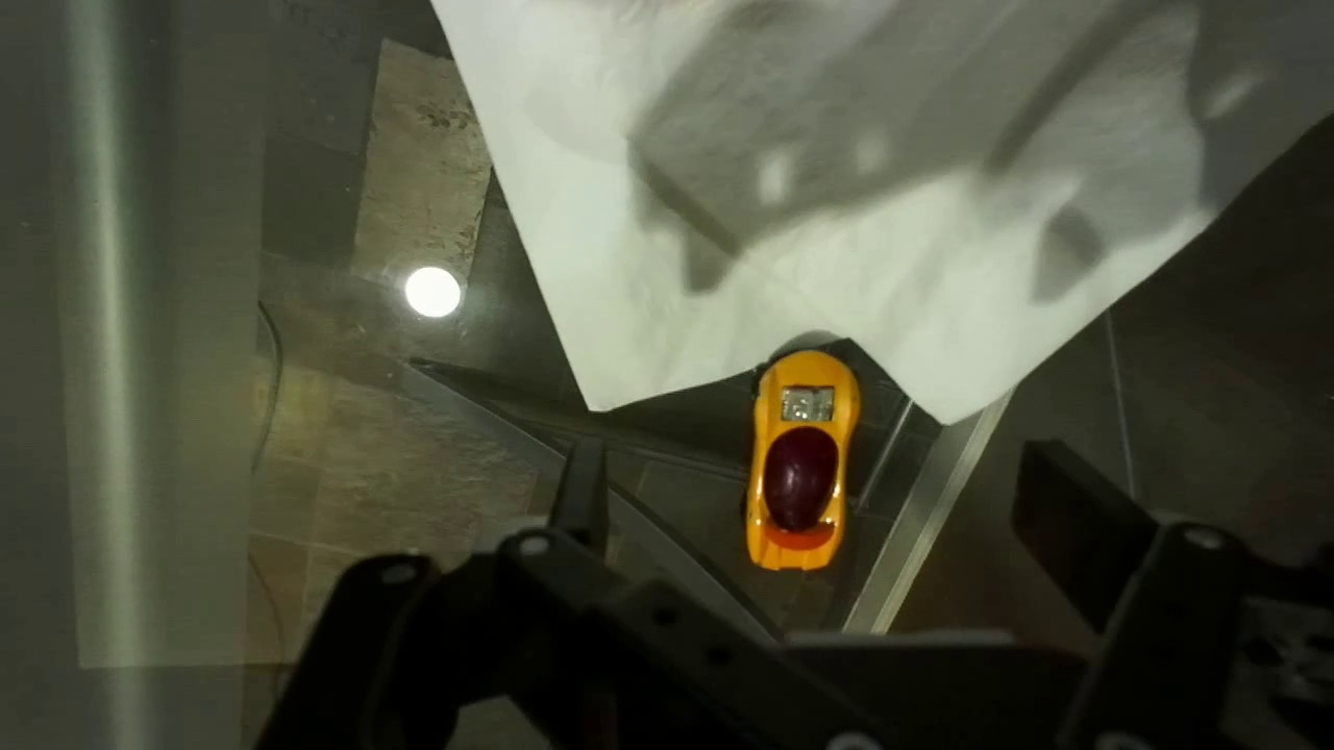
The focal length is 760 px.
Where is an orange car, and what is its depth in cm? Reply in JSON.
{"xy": [803, 458], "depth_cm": 22.3}
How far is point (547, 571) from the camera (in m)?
0.109
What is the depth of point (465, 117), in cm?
19.8
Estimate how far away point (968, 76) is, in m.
0.184
